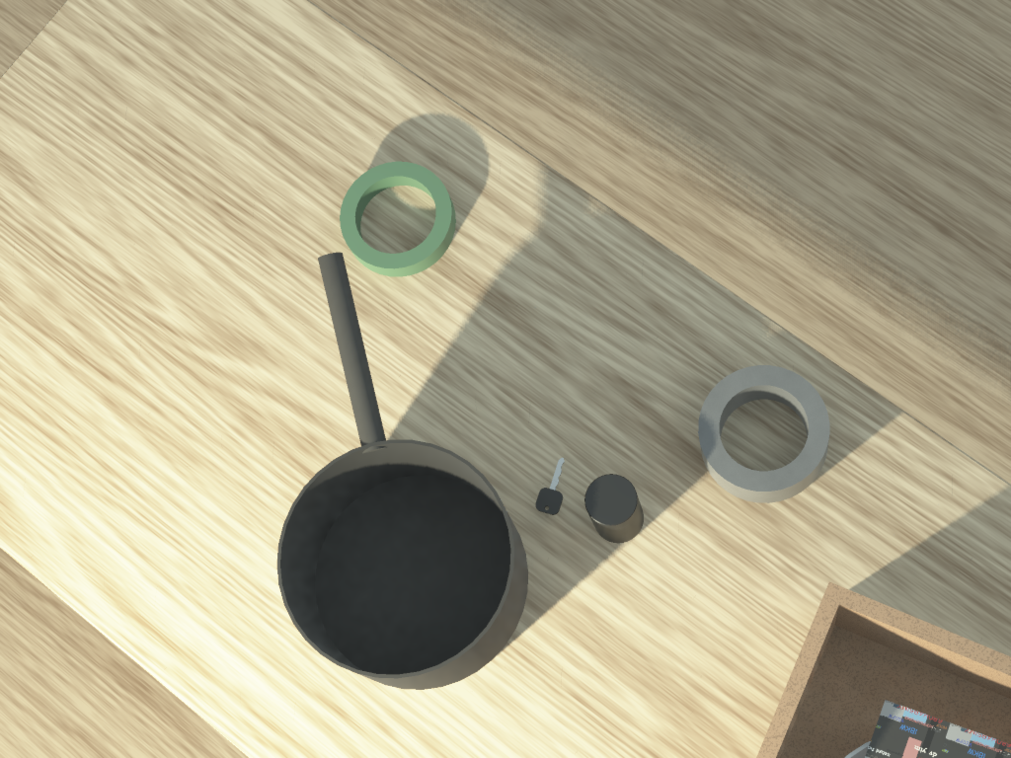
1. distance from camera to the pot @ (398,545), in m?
Its depth is about 1.67 m.
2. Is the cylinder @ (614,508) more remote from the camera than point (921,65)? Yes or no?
No
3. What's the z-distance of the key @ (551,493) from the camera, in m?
1.67 m, roughly.
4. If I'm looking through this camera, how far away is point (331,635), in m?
1.66 m from the camera.
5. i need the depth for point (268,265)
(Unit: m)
Its depth is about 1.76 m.
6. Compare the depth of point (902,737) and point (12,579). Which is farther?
Looks like point (12,579).
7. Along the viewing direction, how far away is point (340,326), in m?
Roughly 1.60 m.
